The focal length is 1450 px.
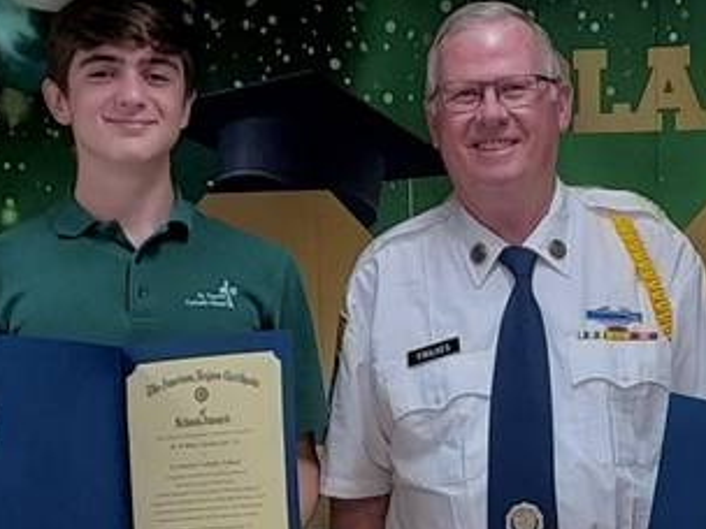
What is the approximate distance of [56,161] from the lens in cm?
264

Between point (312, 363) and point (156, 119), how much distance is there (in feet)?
1.30

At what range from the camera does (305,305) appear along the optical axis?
208cm

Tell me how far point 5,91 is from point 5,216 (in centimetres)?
22

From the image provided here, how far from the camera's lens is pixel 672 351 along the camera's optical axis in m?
2.03

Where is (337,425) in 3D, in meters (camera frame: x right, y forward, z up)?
(-0.02, 2.10, -0.23)

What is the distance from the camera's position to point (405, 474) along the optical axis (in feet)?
6.77

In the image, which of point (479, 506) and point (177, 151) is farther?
point (177, 151)

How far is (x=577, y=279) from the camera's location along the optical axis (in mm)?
2054

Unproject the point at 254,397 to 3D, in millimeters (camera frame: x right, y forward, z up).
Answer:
(-124, 1874, -171)

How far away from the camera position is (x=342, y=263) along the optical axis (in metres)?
2.56

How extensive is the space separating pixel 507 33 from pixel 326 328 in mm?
778

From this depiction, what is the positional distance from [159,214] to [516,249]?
50cm

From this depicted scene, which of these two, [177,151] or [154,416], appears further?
[177,151]

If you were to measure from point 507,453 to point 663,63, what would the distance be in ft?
2.66

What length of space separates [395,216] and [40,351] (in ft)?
2.74

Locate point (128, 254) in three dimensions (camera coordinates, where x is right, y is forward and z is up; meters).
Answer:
(-0.30, 2.01, 0.01)

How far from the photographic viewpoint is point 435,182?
2.51 m

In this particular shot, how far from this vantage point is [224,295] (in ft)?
6.58

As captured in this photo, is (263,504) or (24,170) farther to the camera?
(24,170)

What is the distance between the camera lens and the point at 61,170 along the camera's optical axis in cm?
264
